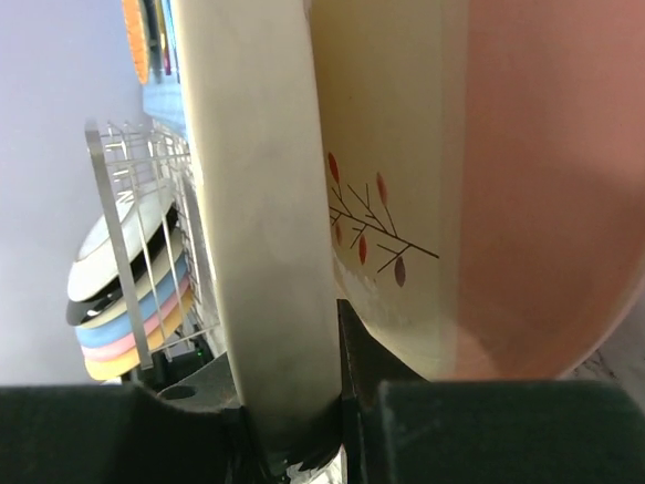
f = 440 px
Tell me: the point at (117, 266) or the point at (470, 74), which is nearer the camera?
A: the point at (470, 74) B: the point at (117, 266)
A
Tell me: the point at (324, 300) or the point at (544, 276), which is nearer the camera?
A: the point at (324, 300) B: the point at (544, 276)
A
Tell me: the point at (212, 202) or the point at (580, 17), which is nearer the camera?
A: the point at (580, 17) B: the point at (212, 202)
B
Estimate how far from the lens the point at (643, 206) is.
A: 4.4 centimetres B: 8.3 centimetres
B
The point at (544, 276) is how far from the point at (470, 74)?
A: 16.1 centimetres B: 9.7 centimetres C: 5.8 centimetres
C
